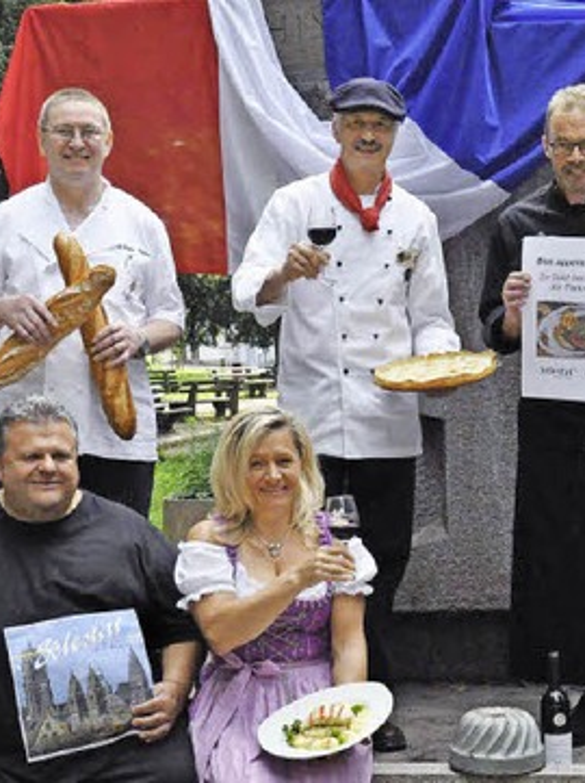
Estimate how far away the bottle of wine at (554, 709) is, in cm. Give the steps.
Edge pixels: (556, 651), (556, 768)
Physical size ≈ 36.4 cm
Size in pixels = 768 - 651 = 117 px
Focal length ≈ 1360 px
Distance = focal length · physical size / size in pixels = 1360 · 36.4 / 117 = 423.1 cm
